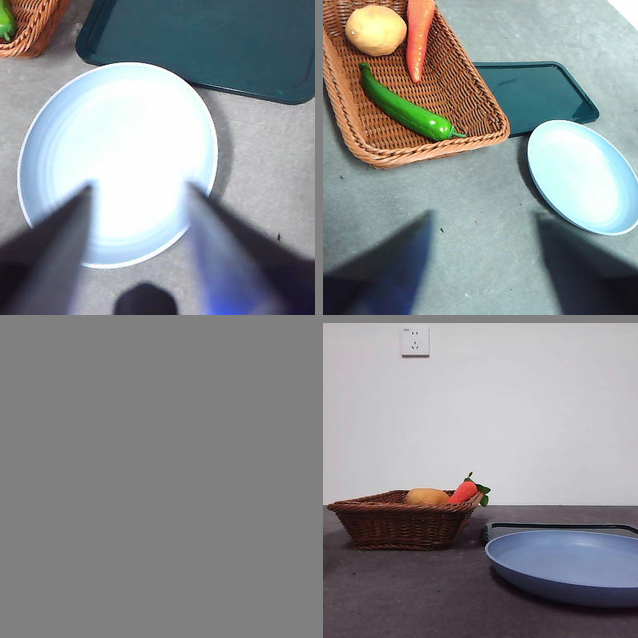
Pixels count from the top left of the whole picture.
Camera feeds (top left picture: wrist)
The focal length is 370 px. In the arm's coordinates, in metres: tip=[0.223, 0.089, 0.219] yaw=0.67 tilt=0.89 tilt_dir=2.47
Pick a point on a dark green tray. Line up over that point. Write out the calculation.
Dark green tray: pixel (216, 19)
Spot straight below the gripper: (203, 261)
Gap right in the picture: about 0.033 m
Gap up in the picture: about 0.241 m
Picture right, in the arm's axes = (cos(yaw), sin(yaw)) = (cos(0.67), sin(0.67)) = (0.784, 0.621)
Picture up, in the arm's axes = (-sin(yaw), cos(yaw)) = (-0.621, 0.784)
Move = gap right * picture right + gap up * picture up = 0.033 * (0.784, 0.621) + 0.241 * (-0.621, 0.784) = (-0.124, 0.209) m
New position = tip + move = (0.223, 0.089) + (-0.124, 0.209) = (0.099, 0.298) m
Distance to move = sqrt((-0.124)^2 + 0.209^2) = 0.243 m
Already lined up (within 0.02 m)? 0.243 >= 0.02, so no
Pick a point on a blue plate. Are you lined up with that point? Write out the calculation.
Blue plate: pixel (117, 158)
Spot straight below the gripper: (203, 261)
Gap right in the picture: about -0.078 m
Gap up in the picture: about 0.098 m
Picture right, in the arm's axes = (cos(yaw), sin(yaw)) = (cos(0.67), sin(0.67)) = (0.784, 0.621)
Picture up, in the arm's axes = (-sin(yaw), cos(yaw)) = (-0.621, 0.784)
Move = gap right * picture right + gap up * picture up = -0.078 * (0.784, 0.621) + 0.098 * (-0.621, 0.784) = (-0.122, 0.028) m
New position = tip + move = (0.223, 0.089) + (-0.122, 0.028) = (0.101, 0.117) m
Distance to move = sqrt((-0.122)^2 + 0.028^2) = 0.125 m
Lined up (within 0.02 m)? 0.125 >= 0.02, so no
